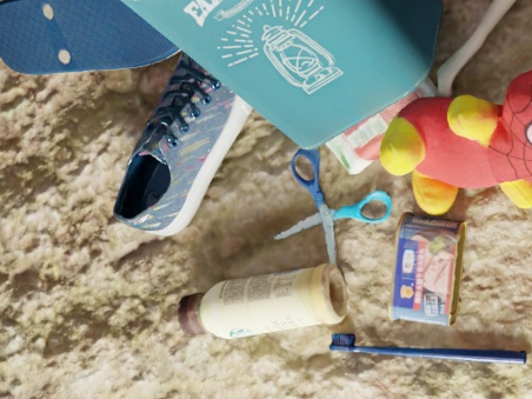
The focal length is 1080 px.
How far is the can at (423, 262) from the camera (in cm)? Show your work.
Opposite edges: (431, 217), (423, 322)
Real span across the view ~ 9.8 cm
Span in the image = sqrt((431 - 423)**2 + (322 - 217)**2) = 105 px
Depth = focal length * real span / span in the image = 1080 * 9.8 / 105 = 100.8 cm
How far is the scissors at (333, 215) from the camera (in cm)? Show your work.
Opposite edges: (291, 158), (388, 218)
Real span across the view ~ 11.0 cm
Span in the image = sqrt((388 - 291)**2 + (218 - 158)**2) = 114 px
Depth = focal length * real span / span in the image = 1080 * 11.0 / 114 = 104.2 cm
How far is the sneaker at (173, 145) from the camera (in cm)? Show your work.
Opposite edges: (212, 76), (132, 228)
Real span across the view ~ 16.7 cm
Span in the image = sqrt((212 - 132)**2 + (228 - 76)**2) = 172 px
Depth = focal length * real span / span in the image = 1080 * 16.7 / 172 = 104.9 cm
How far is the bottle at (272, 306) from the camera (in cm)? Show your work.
Opposite edges: (178, 315), (345, 292)
Real span across the view ~ 16.3 cm
Span in the image = sqrt((345 - 178)**2 + (315 - 292)**2) = 169 px
Depth = focal length * real span / span in the image = 1080 * 16.3 / 169 = 104.2 cm
